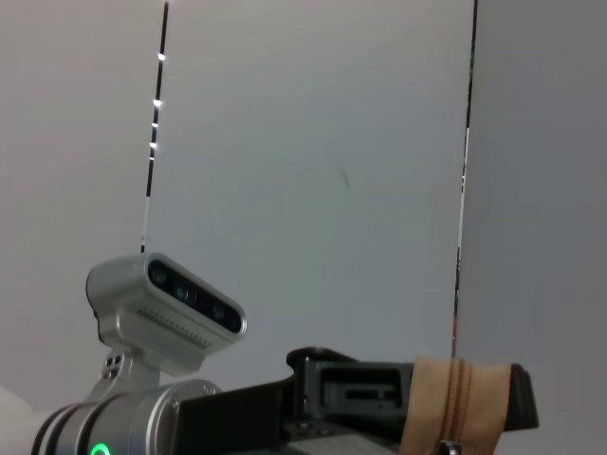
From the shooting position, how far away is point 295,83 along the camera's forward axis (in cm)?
74.4

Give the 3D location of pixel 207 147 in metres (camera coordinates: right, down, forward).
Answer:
(-0.126, -0.100, 0.704)

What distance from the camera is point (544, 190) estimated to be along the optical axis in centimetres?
72.8

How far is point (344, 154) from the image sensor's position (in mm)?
765

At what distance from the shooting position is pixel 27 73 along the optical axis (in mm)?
643

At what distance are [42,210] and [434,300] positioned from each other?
0.52 m

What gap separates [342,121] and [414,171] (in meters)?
0.13

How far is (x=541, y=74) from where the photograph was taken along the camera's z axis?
0.75 metres

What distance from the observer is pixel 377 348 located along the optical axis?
2.555 ft

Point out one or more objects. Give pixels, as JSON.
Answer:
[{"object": "zipper", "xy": [460, 403]}]

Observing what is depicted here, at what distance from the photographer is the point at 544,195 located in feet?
2.38

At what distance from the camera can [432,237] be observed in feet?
2.66

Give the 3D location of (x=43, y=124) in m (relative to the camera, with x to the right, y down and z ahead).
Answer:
(-0.298, -0.117, 0.648)

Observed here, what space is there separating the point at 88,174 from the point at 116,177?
0.03 m

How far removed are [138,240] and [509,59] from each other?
55.1cm
